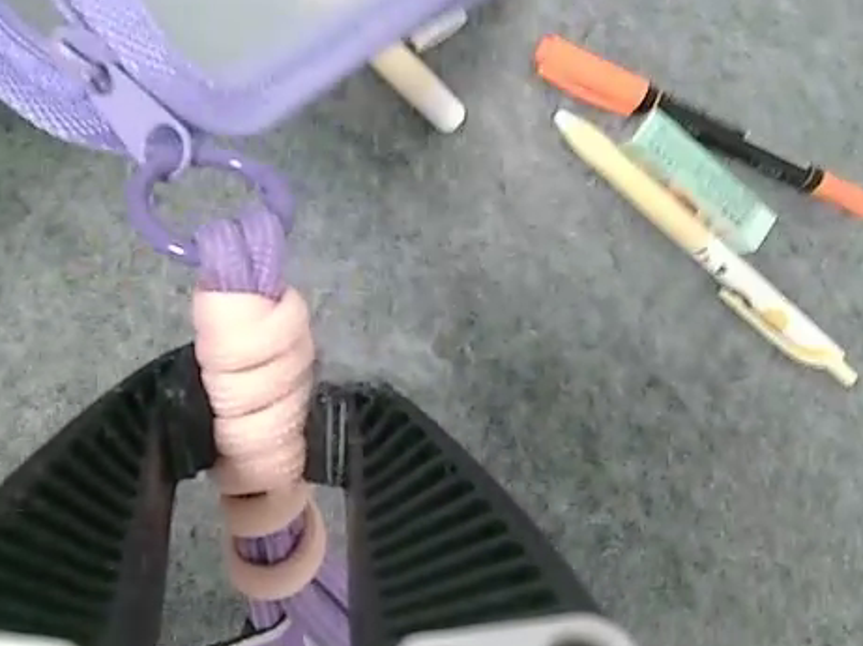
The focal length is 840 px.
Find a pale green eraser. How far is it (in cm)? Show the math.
Position in the image: (663, 145)
Opposite edges: (640, 126), (763, 238)
Span in the image = sqrt((763 - 640)**2 + (238 - 126)**2) = 166 px
Actual span ~ 5.9 cm
Depth = focal length * actual span / span in the image = 840 * 5.9 / 166 = 29.9 cm
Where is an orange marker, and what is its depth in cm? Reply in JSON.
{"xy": [592, 79], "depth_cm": 29.7}
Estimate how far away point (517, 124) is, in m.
0.300
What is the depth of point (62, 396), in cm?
25.8
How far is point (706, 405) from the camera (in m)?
0.300
